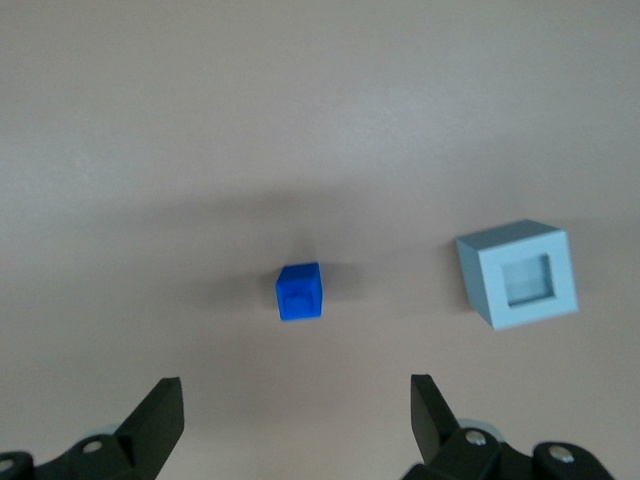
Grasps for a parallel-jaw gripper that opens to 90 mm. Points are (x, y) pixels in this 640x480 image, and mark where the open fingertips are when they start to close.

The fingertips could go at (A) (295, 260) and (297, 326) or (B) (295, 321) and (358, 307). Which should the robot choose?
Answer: A

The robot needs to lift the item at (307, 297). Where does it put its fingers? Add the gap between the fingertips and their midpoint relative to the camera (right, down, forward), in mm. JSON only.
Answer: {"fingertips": [[271, 297], [328, 288]], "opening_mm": 66, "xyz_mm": [-28, 60, 442]}

